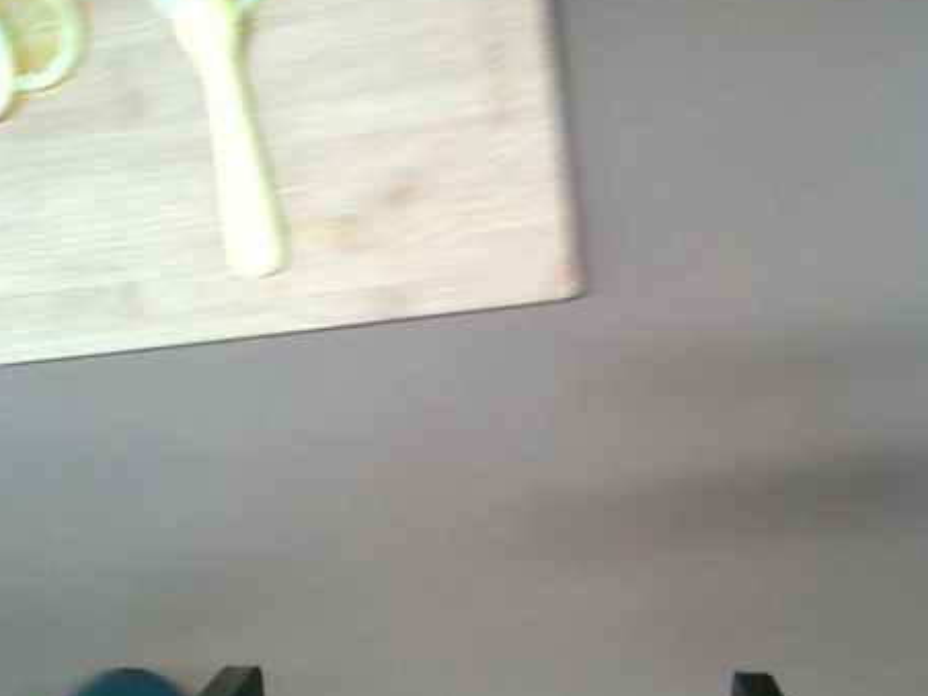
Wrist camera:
distance camera to the handle located at (247, 191): 40.4cm
the handle located at (247, 191)_width: 2.7cm
the handle located at (247, 191) end-to-end length: 10.8cm
